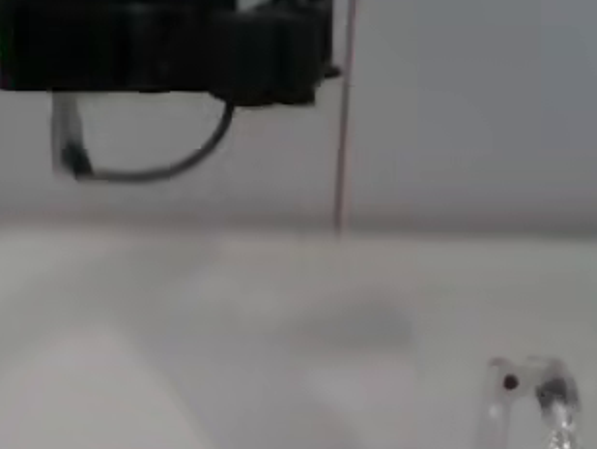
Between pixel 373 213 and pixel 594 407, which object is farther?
pixel 373 213

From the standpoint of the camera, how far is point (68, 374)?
560 millimetres

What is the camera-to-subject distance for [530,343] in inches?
23.79

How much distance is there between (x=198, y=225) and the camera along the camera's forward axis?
73.3cm

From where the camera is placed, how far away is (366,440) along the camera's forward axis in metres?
0.534

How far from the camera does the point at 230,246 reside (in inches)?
26.22

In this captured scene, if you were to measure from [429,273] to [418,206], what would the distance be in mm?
92

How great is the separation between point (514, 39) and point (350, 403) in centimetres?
24.9

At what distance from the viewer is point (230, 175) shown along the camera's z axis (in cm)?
72.1

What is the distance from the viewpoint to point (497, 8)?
668 mm

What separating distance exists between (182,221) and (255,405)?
21.5cm

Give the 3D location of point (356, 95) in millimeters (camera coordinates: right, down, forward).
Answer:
(34, -76, 694)

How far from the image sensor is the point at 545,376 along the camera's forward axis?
580mm

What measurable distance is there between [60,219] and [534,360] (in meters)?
0.307

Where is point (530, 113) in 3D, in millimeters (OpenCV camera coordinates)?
(139, -67, 703)

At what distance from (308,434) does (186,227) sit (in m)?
0.201

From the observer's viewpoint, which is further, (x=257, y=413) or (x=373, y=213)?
(x=373, y=213)

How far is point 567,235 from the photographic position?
2.455 ft

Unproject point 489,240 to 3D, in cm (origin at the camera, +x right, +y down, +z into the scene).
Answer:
(11.3, 1.0, 69.2)

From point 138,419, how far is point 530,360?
0.653ft
